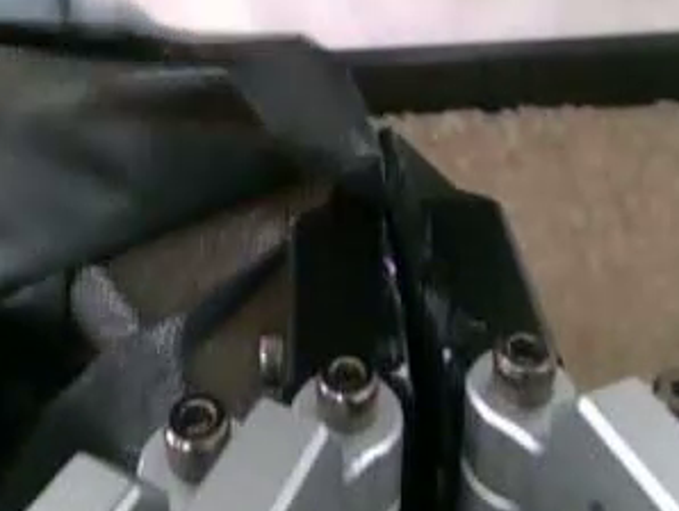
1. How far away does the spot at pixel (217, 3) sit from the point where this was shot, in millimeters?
Roughly 520 millimeters.
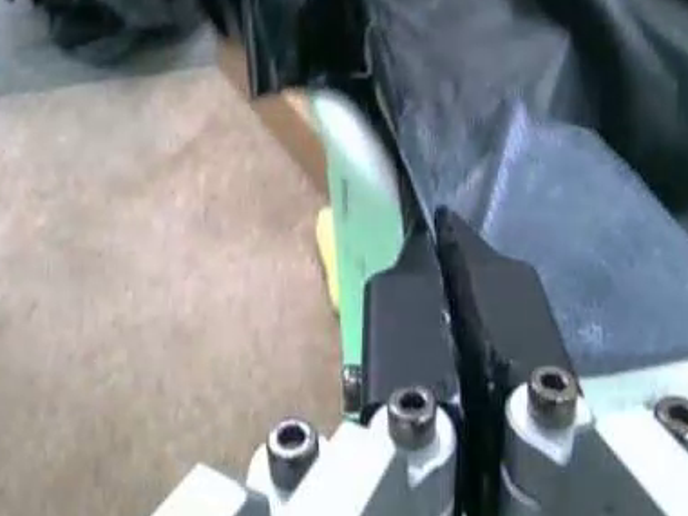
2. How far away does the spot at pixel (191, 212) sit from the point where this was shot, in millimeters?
Roughly 719 millimeters.
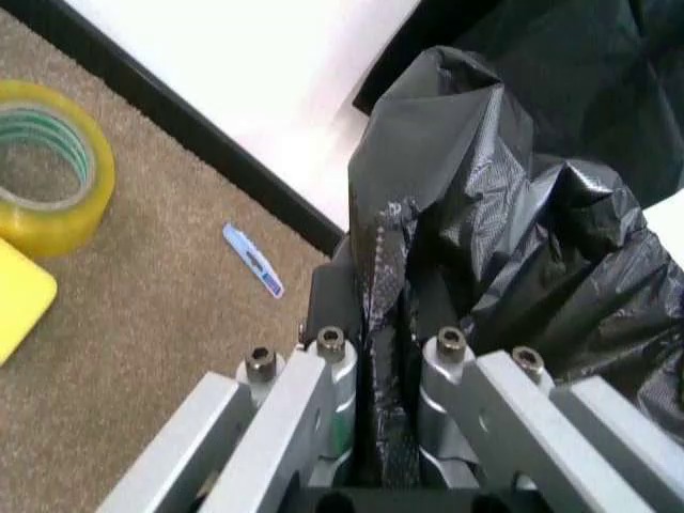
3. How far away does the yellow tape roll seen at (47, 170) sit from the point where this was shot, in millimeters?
Roughly 349 millimeters.
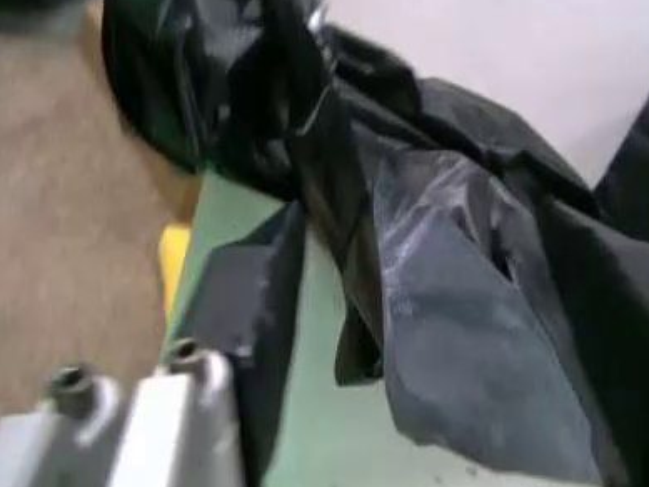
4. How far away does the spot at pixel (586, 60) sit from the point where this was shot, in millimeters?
Roughly 531 millimeters.
